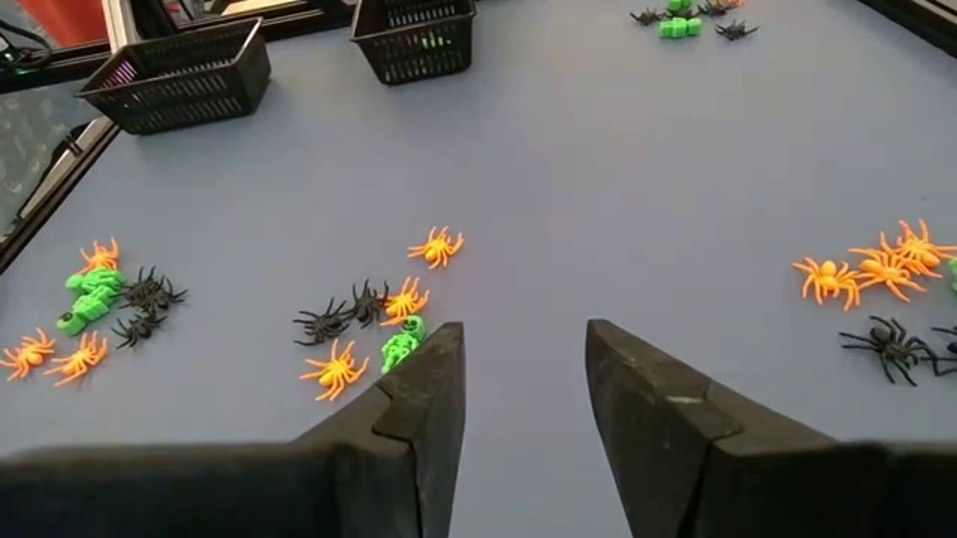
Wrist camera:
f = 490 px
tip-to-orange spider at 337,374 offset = Left: 8.2 cm, down: 8.2 cm, forward: 11.7 cm.
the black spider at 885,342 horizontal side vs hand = Right.
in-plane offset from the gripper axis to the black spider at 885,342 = Right: 17.2 cm, down: 5.1 cm.
